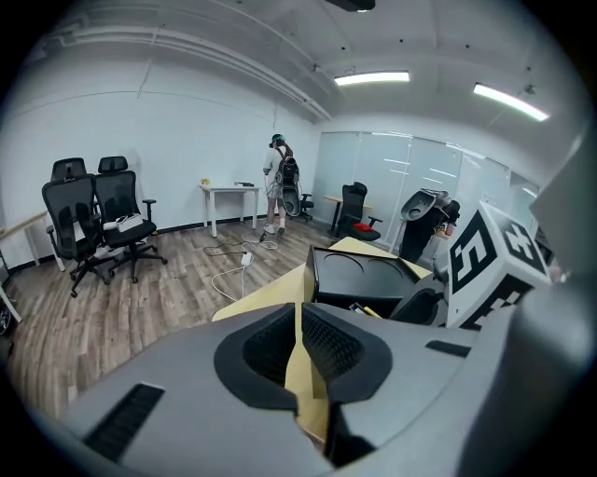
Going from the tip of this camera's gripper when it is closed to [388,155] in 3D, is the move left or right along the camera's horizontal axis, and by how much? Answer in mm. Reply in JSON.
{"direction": "right", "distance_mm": 1860}

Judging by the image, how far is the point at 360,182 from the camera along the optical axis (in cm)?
290.6

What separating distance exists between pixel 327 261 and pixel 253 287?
1117 millimetres

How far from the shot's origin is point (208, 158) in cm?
184.8

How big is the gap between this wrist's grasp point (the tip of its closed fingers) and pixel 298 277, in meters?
0.194

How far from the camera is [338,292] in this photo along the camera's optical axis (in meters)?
0.181

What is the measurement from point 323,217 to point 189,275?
10.737ft

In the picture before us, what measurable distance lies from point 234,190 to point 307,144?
2.417 metres

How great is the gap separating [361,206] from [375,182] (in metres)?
1.257

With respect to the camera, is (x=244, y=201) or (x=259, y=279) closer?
(x=259, y=279)

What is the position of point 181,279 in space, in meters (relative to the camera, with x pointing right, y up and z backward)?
(-1.055, -0.386, -1.039)

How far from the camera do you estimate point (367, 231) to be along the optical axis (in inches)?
72.41

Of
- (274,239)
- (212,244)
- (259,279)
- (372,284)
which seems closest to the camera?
(372,284)

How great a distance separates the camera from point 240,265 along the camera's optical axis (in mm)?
1422

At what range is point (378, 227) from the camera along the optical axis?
2.861 meters

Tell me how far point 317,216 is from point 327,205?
450 mm

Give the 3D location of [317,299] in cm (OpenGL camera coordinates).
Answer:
(2.7, -8.5, -17.9)

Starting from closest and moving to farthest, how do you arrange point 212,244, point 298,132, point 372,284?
point 372,284 < point 212,244 < point 298,132

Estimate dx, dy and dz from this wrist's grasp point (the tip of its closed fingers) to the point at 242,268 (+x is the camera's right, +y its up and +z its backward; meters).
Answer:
(-0.584, -0.280, -1.274)

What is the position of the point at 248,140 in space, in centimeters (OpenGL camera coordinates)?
(-89.5, 176.5, -220.1)

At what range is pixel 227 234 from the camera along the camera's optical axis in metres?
2.081

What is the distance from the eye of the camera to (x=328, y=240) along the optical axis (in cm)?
250.0

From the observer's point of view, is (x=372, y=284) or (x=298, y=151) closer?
(x=372, y=284)

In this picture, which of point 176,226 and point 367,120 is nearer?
point 176,226

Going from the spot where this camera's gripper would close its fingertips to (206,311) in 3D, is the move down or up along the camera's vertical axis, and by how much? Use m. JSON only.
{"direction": "down", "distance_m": 0.487}

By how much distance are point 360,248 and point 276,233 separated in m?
2.017

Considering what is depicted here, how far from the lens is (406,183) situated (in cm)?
228.7
